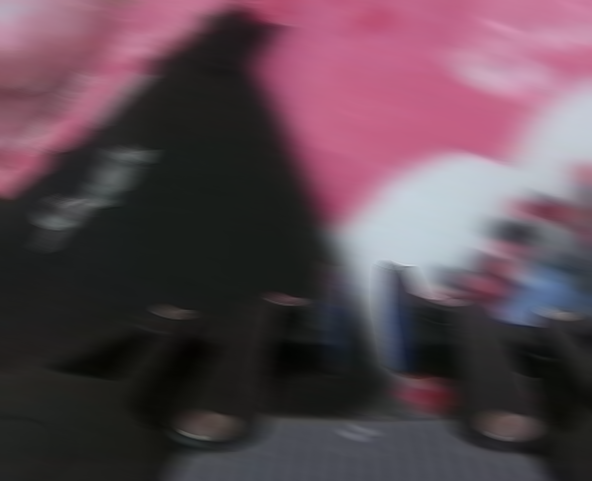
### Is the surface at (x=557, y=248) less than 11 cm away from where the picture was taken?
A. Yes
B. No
B

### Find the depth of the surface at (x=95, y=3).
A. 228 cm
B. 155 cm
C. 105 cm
C

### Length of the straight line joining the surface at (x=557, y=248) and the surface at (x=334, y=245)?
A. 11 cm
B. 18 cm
A

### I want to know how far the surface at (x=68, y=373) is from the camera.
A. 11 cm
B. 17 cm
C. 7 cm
C

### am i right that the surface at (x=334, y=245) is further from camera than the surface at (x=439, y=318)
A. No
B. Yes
B

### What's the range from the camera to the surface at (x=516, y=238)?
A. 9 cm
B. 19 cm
B

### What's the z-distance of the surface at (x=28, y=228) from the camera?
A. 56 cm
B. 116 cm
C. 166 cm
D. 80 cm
A

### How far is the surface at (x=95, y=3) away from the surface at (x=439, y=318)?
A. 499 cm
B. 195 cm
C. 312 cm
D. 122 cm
D

